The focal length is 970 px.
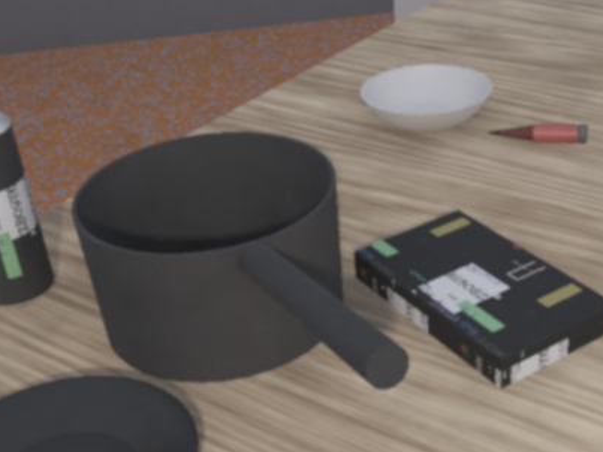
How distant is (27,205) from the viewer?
68.6cm

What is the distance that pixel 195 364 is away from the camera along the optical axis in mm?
604

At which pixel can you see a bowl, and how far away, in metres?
[427, 96], 0.955 metres

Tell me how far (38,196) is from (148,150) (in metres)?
1.731

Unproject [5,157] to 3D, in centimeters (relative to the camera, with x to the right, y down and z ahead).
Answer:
(-19.5, -4.5, 66.0)

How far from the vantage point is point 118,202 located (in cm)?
69.0

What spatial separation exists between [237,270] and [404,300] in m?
0.131

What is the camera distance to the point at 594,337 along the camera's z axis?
60.3 cm

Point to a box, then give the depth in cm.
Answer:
(484, 297), 62.0 cm

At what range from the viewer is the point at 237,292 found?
0.578 metres

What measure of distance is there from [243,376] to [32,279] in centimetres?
18.7

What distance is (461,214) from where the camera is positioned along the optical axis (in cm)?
71.5

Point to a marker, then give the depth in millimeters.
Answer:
[548, 133], 847 millimeters

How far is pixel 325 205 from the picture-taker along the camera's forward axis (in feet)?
1.972

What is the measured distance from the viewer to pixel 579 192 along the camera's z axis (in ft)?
2.542

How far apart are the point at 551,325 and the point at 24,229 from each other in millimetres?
363

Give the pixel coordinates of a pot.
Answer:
[216,291]

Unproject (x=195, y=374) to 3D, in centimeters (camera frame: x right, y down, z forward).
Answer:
(-6.6, 9.3, 60.8)
